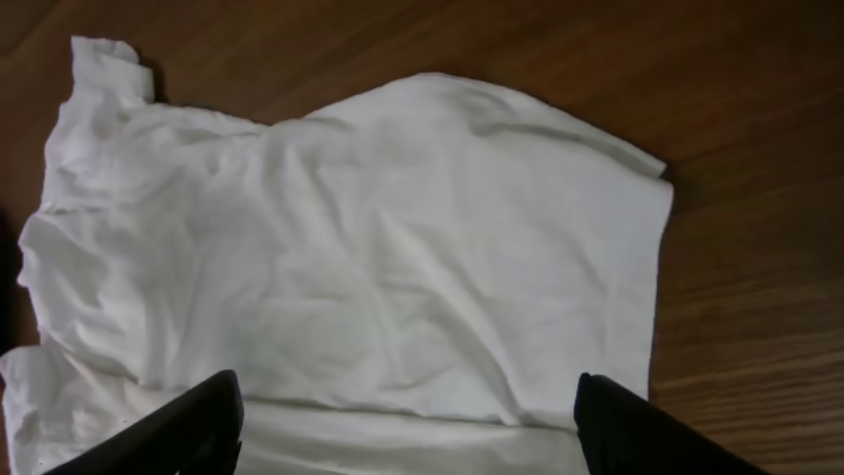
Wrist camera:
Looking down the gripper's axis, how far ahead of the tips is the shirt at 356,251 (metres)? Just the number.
0.214
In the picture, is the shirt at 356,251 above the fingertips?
Yes
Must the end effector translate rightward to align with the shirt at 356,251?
No
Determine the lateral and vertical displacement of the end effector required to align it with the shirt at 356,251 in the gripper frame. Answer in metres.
left 0.047, down 0.072
